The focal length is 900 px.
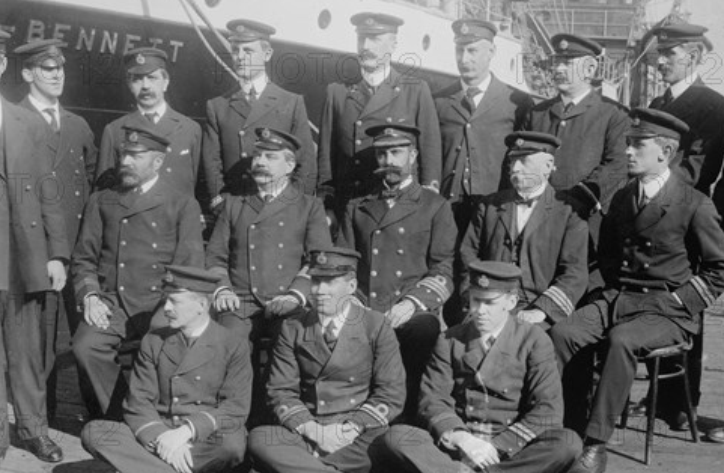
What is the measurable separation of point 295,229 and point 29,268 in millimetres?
1433

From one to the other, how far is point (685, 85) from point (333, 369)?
9.09 feet

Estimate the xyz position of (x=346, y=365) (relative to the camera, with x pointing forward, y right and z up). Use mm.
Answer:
(4365, -73, -621)

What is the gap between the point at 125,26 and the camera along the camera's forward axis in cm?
917

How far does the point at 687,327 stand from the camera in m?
4.69

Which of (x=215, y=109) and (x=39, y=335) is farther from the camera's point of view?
(x=215, y=109)

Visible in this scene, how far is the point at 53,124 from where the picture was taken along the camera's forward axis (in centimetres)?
537

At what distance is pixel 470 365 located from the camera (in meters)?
4.27

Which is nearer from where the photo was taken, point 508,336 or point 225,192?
point 508,336

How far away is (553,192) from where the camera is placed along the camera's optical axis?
193 inches

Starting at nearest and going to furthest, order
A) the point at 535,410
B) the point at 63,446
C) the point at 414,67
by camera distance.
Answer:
the point at 535,410 < the point at 63,446 < the point at 414,67

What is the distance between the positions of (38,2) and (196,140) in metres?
3.80

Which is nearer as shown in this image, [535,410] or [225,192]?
[535,410]

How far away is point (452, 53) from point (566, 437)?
11694 mm

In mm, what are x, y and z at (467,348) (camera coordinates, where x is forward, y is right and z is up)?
(4312, 503, -535)

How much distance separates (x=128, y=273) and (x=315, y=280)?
1.14 meters

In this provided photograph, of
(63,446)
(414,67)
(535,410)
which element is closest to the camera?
(535,410)

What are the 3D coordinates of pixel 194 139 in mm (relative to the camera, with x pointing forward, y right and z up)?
(5641, -1046, 608)

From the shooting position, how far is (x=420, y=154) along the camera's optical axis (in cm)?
555

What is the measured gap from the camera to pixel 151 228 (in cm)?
495

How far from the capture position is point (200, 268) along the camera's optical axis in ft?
15.5

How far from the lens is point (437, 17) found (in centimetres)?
1431

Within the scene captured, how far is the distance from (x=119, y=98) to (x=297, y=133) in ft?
13.5
